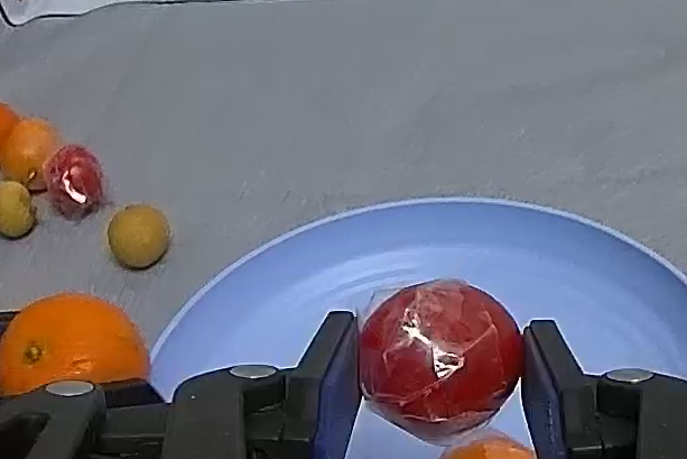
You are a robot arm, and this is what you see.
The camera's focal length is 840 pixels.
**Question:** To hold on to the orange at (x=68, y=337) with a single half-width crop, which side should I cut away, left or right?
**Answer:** right

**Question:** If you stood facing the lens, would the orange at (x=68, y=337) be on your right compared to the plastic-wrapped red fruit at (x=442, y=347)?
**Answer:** yes

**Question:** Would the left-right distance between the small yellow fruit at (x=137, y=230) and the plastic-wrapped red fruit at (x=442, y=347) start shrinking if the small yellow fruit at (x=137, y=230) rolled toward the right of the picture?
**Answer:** yes

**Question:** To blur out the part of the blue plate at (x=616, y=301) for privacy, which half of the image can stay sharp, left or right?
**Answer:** left

